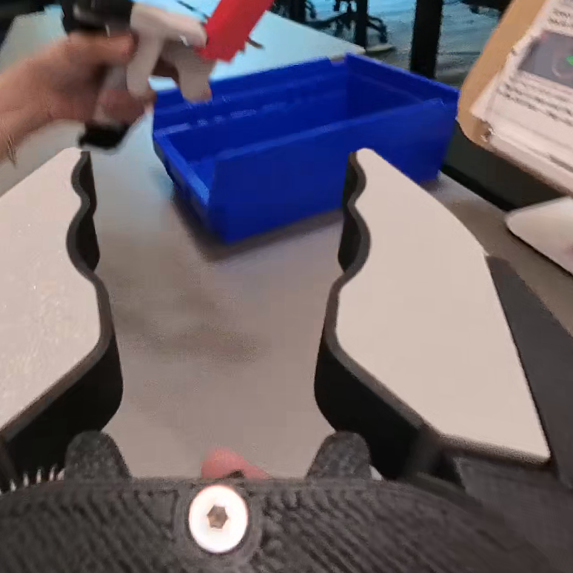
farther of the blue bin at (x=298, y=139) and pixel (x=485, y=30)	Pixel (x=485, y=30).
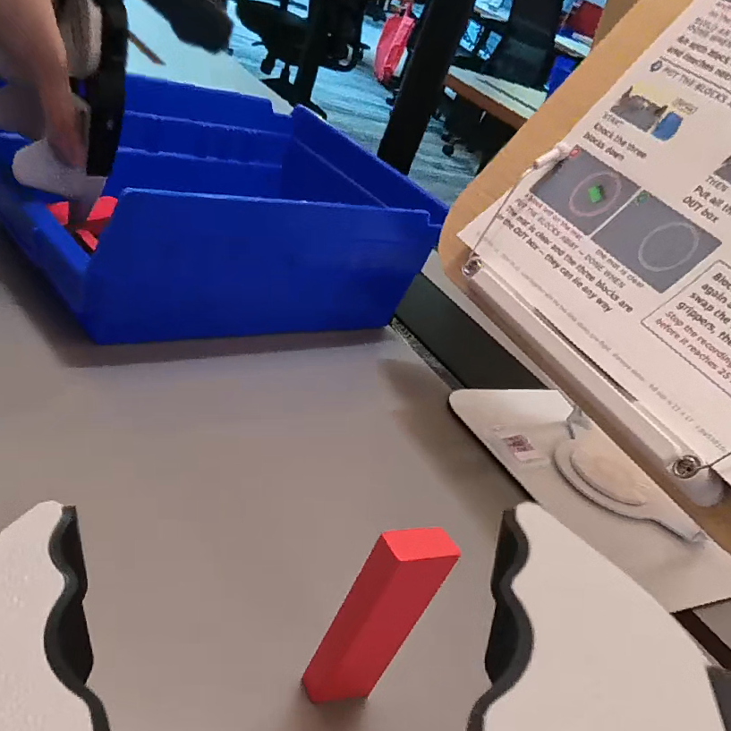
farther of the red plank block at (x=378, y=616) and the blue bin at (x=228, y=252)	The blue bin.
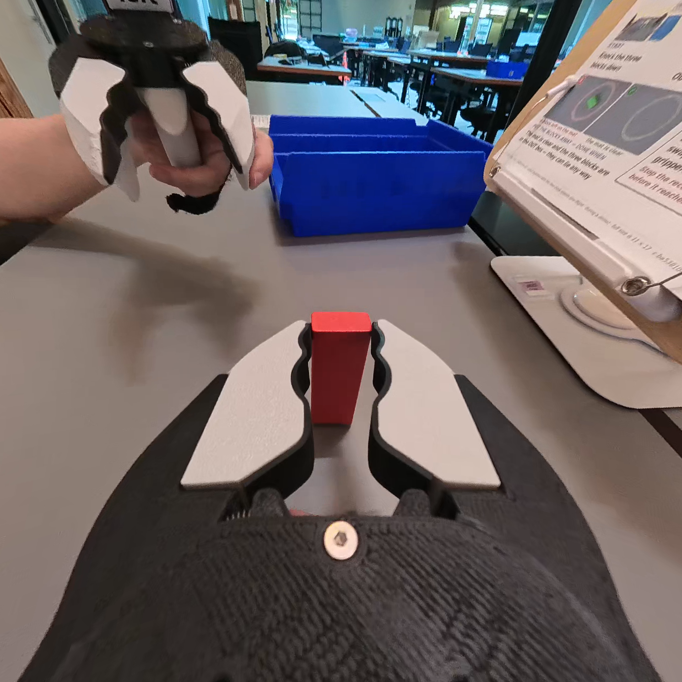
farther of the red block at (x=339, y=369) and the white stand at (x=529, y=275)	The white stand.
